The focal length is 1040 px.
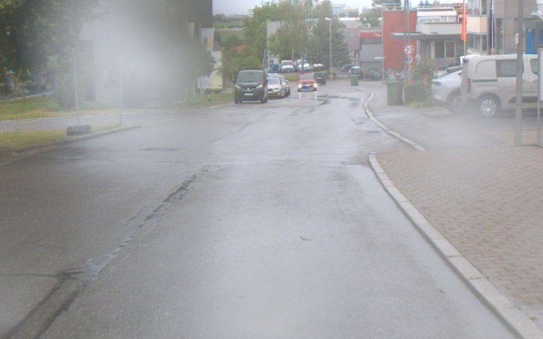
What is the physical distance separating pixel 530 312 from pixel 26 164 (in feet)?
42.0

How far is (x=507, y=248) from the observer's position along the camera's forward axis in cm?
919

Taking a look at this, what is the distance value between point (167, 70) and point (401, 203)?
35471 millimetres

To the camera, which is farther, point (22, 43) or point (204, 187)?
point (22, 43)

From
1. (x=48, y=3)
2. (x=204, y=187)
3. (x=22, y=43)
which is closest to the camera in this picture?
(x=204, y=187)

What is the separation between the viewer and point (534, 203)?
39.6 feet

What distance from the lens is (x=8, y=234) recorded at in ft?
33.7

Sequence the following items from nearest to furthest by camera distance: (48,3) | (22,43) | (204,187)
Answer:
(204,187) → (48,3) → (22,43)

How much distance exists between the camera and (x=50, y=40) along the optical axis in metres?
20.3

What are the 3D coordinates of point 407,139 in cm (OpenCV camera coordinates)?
(322, -67, 2469)

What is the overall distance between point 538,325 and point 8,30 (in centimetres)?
1706

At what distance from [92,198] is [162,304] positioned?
6.27 metres

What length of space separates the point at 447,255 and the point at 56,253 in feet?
11.2

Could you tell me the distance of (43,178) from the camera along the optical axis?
617 inches

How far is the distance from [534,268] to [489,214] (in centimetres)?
293

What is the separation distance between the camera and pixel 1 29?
2106cm

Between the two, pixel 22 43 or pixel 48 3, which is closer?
pixel 48 3

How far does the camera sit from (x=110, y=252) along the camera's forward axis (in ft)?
30.2

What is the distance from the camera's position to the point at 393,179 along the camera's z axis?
615 inches

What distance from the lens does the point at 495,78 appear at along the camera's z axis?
99.7 feet

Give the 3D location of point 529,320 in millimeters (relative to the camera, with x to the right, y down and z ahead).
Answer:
(1644, 913, 6698)

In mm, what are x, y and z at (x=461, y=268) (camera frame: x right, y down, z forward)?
(1556, 771, 8568)
